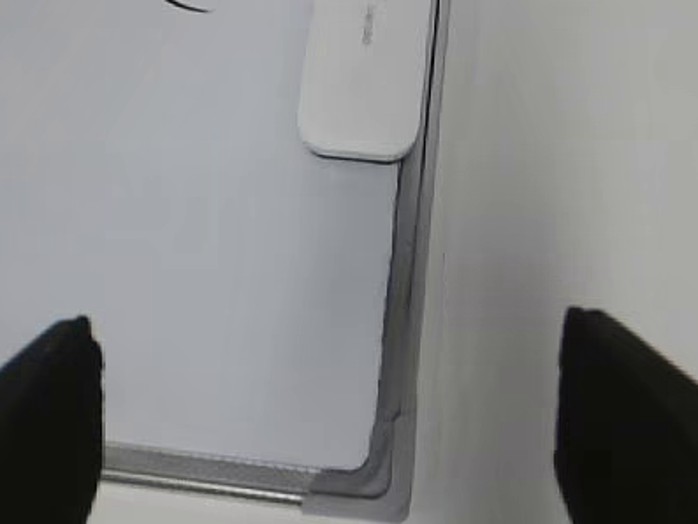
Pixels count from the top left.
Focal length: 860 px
[INFO] camera distance pixel x=565, y=109 minus pixel x=389, y=482: 2.8 inches
[INFO] pixel x=143, y=378 / pixel x=389, y=482 distance: 4.9 inches
[INFO] range to pixel x=500, y=326: 16.8 inches
[INFO] camera-to-pixel x=466, y=23 distance: 18.7 inches
[INFO] depth at pixel x=203, y=329: 16.4 inches
